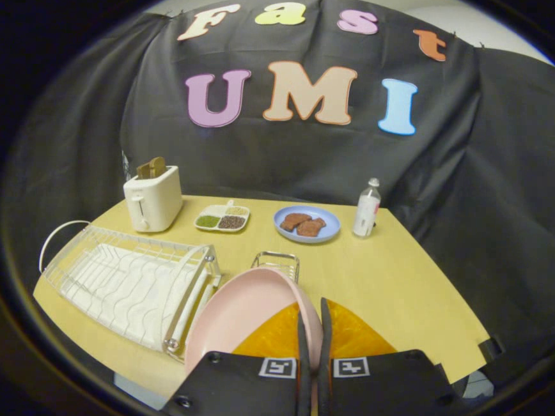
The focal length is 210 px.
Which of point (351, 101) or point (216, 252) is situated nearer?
point (216, 252)

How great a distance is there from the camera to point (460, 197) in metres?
0.719

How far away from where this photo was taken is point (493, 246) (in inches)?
19.67

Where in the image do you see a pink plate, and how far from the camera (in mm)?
(238, 311), 206 mm

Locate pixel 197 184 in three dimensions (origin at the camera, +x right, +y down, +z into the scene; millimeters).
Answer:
(-392, -134, 969)

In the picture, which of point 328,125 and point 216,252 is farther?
point 328,125

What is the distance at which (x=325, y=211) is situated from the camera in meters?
0.689

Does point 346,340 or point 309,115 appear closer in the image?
point 346,340

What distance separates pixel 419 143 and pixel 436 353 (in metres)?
0.891

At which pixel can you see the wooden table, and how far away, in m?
(389, 282), 0.405 m

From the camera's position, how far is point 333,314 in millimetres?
105

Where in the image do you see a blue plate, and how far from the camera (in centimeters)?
[307, 223], 63.0 centimeters

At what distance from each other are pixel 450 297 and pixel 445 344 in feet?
0.511

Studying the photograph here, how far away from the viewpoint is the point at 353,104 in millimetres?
727

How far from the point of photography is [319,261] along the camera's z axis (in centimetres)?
49.0

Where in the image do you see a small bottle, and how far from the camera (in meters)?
[367, 208], 0.550 meters

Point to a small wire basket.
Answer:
(275,263)

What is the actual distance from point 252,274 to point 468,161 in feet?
3.547

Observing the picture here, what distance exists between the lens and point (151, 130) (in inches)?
33.27

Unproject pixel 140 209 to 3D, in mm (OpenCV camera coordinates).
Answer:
(-408, -2, 519)

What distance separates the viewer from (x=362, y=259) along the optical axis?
49.3 centimetres

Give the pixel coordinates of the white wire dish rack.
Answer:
(126, 285)

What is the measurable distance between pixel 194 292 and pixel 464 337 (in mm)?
563
